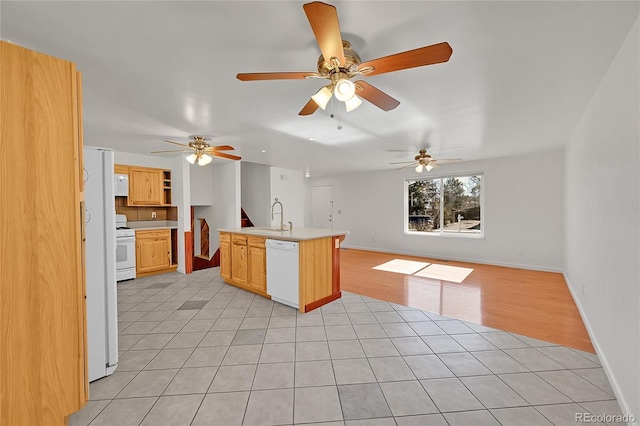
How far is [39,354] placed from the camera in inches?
53.7

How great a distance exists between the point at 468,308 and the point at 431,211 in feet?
12.3

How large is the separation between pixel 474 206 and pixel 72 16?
6928 mm

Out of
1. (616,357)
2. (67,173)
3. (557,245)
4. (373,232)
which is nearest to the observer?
(67,173)

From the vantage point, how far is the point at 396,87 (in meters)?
2.24

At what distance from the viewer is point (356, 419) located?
155 centimetres

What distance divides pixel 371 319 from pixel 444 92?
2551 millimetres

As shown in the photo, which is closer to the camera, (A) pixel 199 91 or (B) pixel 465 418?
(B) pixel 465 418

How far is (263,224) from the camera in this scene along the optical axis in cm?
686

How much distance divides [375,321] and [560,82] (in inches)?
115

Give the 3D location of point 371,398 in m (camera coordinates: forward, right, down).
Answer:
(1.73, 0.36, 1.29)

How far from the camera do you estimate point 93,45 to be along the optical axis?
1646mm

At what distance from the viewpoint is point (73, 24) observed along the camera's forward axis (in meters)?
1.47

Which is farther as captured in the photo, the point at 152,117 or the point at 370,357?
the point at 152,117

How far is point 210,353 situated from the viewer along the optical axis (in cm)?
227

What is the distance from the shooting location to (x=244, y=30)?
4.99 feet

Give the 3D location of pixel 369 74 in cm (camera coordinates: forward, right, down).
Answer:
(159, 32, -88)

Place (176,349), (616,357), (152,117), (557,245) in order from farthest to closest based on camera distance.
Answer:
(557,245) → (152,117) → (176,349) → (616,357)

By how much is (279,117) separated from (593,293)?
12.3ft

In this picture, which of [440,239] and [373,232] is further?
[373,232]

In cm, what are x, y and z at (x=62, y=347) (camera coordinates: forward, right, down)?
(144, -149, 78)

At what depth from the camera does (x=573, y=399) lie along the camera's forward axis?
1.70m

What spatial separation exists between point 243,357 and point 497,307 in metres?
3.22
